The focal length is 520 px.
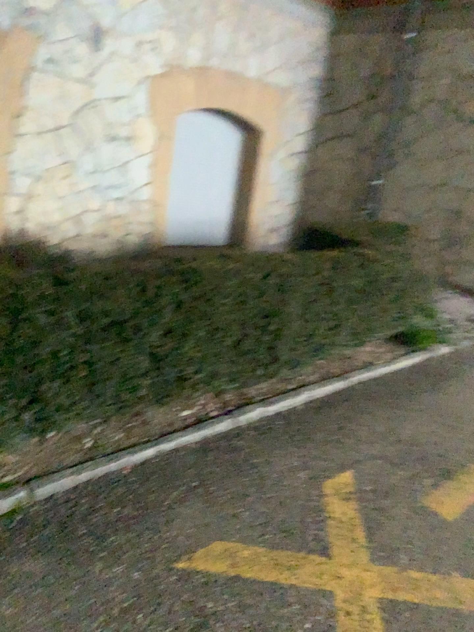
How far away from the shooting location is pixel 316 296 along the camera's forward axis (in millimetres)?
2900

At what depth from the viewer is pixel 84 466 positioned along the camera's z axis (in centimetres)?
218

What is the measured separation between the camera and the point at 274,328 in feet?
8.90

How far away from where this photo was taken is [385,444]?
2.74m

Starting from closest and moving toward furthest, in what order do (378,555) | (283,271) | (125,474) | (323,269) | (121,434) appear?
(378,555) < (125,474) < (121,434) < (283,271) < (323,269)

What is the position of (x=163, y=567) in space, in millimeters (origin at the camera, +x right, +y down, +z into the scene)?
(-249, 881, 1778)

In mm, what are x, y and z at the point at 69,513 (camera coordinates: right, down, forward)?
(-623, 762, 1947)

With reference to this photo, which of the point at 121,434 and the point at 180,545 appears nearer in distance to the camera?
the point at 180,545

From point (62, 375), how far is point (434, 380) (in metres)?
2.61

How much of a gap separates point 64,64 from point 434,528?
15.0 ft

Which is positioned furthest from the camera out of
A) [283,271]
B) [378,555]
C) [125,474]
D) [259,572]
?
[283,271]

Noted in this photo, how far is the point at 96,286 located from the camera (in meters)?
2.08

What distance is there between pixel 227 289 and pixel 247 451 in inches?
30.8

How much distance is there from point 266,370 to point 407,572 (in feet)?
3.79

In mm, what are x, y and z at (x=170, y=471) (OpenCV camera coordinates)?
(-285, 703, 2258)

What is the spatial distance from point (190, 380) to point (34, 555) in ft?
3.14

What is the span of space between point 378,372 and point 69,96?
11.8 feet

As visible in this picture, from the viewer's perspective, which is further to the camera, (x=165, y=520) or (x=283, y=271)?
(x=283, y=271)

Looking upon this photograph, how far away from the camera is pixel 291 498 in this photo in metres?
2.22

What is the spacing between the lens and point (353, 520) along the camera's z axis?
2.14 m

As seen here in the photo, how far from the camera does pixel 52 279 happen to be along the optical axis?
205 centimetres

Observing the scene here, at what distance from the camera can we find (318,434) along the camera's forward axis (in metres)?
2.74

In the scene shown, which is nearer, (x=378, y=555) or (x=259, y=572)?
(x=259, y=572)
